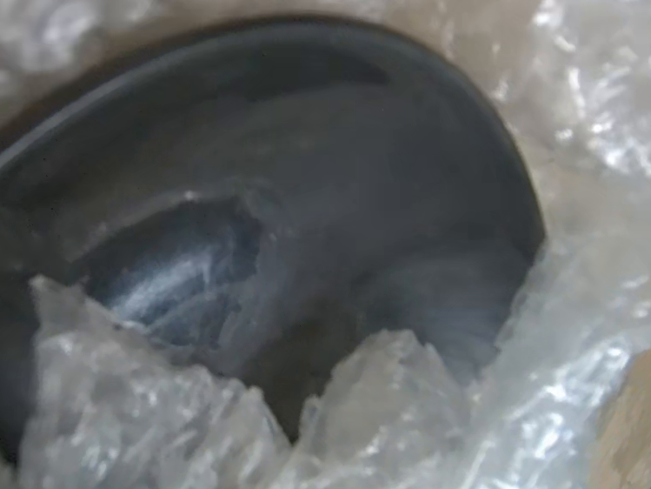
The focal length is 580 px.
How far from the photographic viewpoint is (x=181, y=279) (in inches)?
3.32

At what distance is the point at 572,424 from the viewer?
133 millimetres

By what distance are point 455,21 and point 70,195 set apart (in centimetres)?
7.1

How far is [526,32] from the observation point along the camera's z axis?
11.4 centimetres

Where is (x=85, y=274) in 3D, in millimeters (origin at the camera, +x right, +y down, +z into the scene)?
(-32, 4, 73)

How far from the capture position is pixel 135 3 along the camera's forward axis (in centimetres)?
6.5

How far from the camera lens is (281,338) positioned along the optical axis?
10.2 cm

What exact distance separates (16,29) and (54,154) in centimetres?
1.3

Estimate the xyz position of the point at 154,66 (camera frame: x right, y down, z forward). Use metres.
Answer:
(-0.021, -0.020, 0.067)

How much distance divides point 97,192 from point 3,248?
0.013 m

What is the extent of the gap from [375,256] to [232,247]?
3.1cm

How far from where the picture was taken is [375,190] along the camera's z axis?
105 mm

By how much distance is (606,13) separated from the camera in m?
0.122

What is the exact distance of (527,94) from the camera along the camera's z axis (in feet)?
0.398

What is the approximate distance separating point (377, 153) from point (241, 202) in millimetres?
26

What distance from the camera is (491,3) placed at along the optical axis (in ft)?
0.356

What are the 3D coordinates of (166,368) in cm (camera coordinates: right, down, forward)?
(-2.3, 1.7, 8.1)

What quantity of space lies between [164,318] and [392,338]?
4.8 cm

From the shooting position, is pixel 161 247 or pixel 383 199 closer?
pixel 161 247
